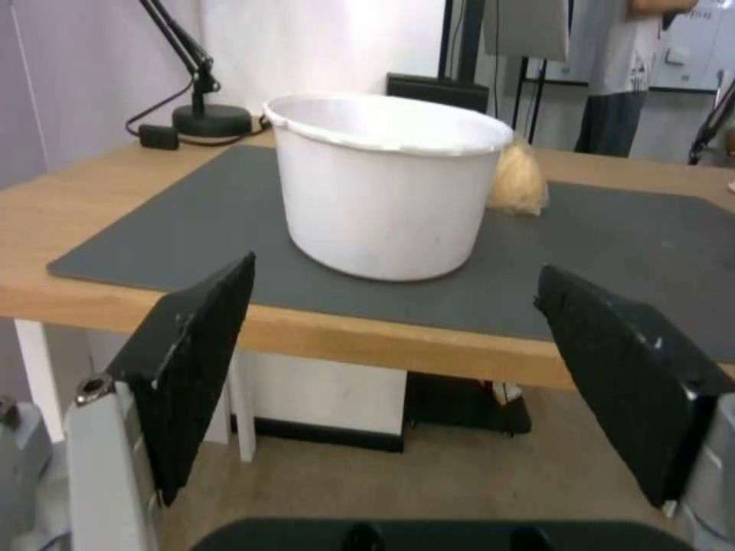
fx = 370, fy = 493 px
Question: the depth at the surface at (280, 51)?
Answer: 84.2 centimetres

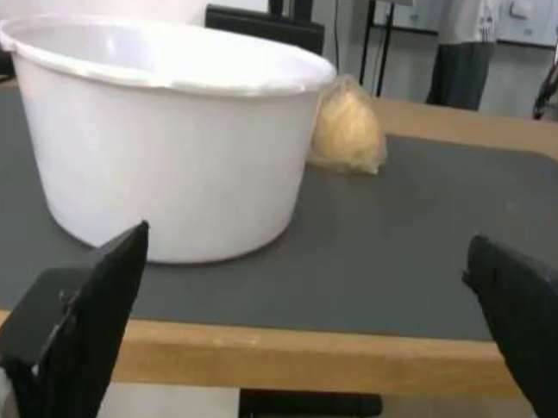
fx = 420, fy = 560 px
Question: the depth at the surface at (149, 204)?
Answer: 25.2 centimetres

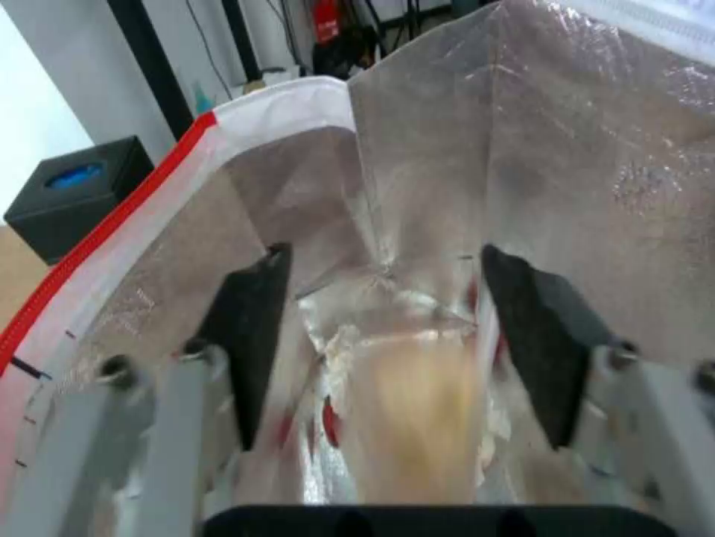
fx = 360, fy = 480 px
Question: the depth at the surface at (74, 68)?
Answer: 63.9 centimetres

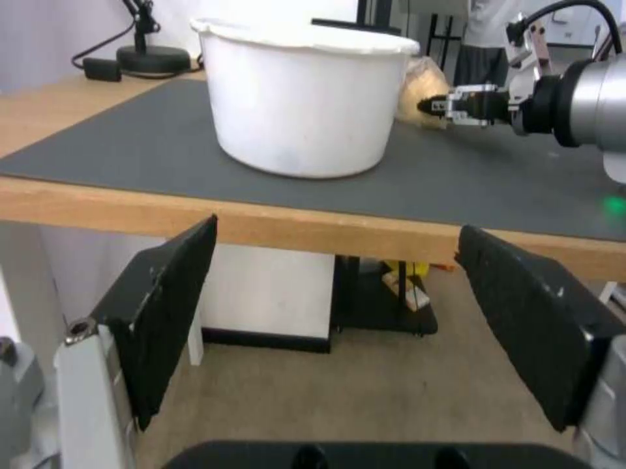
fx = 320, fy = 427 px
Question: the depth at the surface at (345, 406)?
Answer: 104.8 centimetres

